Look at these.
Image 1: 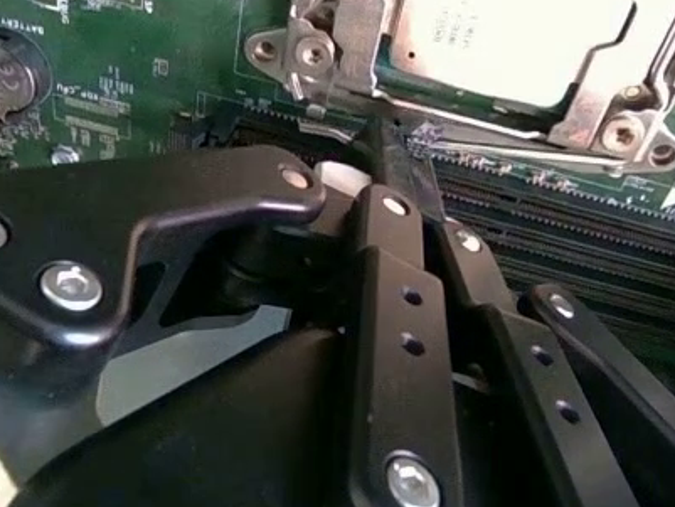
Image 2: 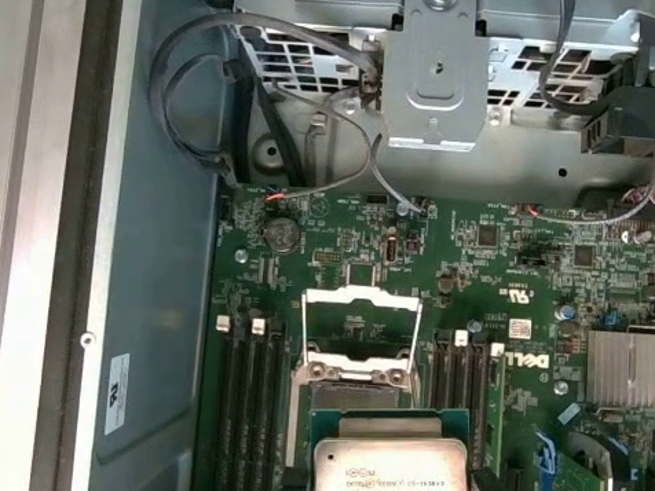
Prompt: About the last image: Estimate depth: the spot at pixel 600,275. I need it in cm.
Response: about 31.5 cm

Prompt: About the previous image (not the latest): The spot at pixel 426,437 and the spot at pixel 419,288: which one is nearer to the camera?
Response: the spot at pixel 426,437

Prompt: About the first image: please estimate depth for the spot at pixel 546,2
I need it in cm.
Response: about 12.7 cm

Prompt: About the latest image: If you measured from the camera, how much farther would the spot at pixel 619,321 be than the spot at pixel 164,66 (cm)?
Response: about 8.8 cm

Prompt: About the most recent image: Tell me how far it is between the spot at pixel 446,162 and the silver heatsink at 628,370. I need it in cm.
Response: about 16.4 cm

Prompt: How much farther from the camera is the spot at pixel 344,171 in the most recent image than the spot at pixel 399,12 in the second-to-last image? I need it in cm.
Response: 21.5 cm

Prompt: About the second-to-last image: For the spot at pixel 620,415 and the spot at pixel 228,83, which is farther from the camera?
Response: the spot at pixel 228,83

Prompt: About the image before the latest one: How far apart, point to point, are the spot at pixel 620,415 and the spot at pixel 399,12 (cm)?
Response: about 8.6 cm

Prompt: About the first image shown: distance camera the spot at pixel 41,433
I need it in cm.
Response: about 6.8 cm

